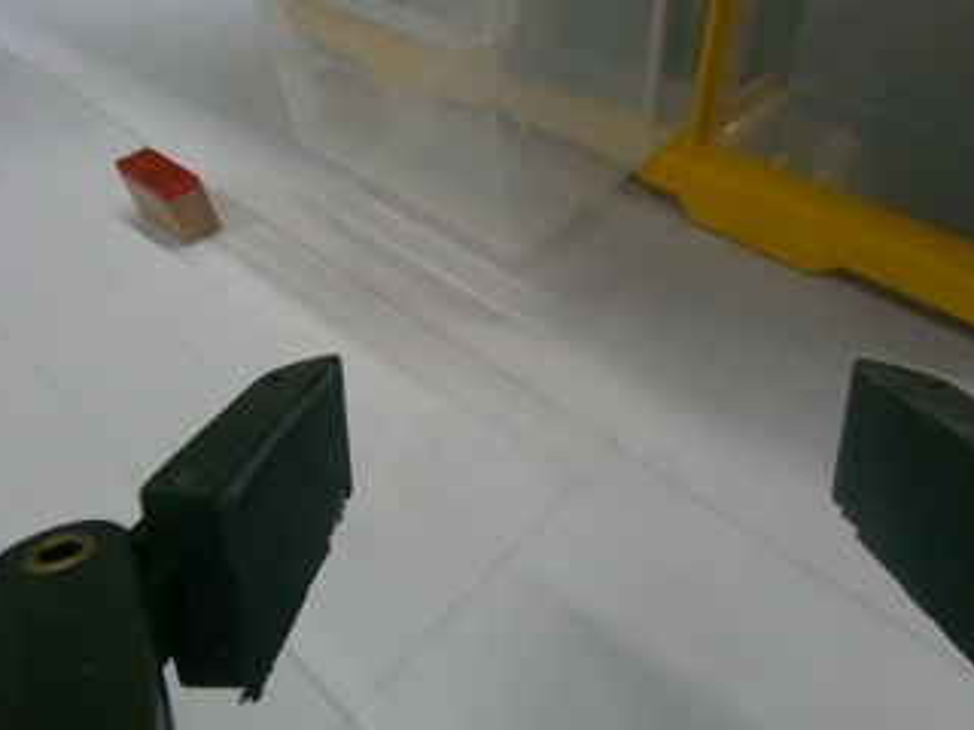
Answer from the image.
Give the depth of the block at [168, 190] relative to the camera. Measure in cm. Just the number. 23.4
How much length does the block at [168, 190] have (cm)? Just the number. 4.0
